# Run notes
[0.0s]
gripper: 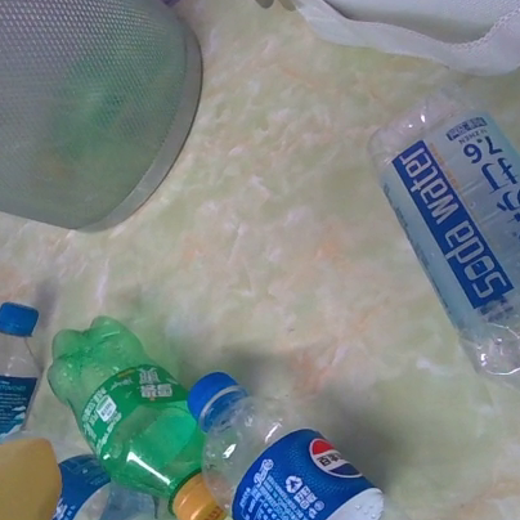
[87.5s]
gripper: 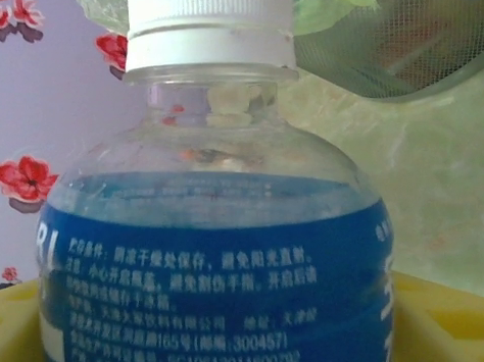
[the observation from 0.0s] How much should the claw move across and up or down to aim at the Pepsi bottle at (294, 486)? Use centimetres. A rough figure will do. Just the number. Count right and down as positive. (+0, +10)
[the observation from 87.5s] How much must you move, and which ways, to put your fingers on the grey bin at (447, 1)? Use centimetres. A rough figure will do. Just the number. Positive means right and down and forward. (+15, -4, +20)
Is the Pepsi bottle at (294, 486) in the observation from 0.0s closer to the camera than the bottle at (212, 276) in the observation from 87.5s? No
